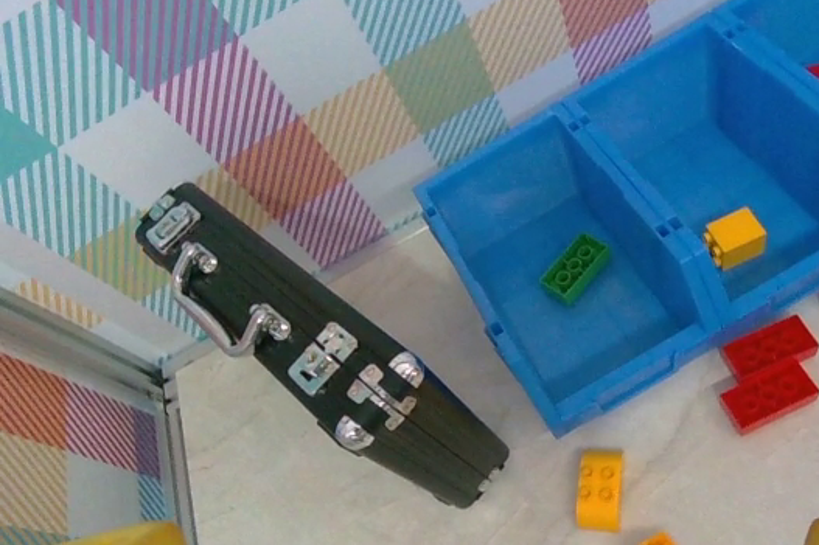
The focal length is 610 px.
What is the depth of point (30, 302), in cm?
59.3
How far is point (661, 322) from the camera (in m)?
0.532
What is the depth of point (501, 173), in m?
0.556
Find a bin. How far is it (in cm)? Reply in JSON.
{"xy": [684, 238], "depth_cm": 43.9}
